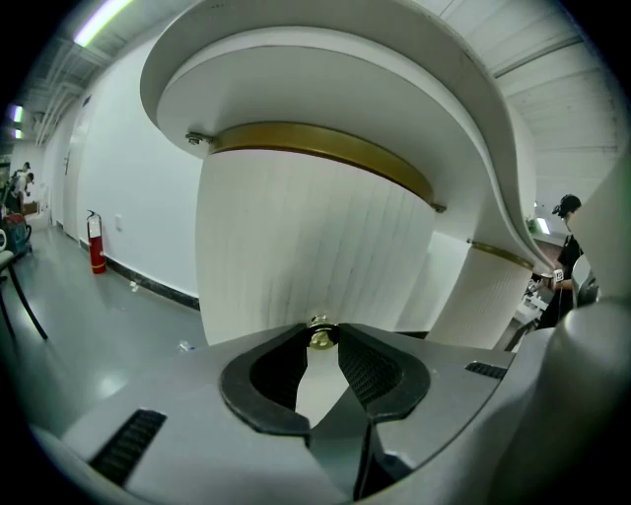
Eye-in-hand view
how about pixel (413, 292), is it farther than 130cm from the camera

No

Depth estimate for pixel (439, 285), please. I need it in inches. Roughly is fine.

Maybe 30in.

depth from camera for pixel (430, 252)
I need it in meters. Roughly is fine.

The camera is 0.70m from pixel (430, 252).

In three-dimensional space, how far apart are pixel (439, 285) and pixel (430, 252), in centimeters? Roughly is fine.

Close to 25cm.

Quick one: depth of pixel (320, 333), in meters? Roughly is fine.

About 0.10m from the camera.

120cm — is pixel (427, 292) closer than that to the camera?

Yes

